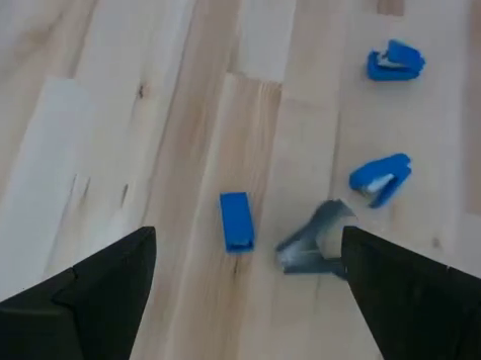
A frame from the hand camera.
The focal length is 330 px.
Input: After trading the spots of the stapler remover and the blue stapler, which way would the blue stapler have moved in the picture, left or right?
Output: right
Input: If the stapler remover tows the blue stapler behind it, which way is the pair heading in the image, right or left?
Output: right
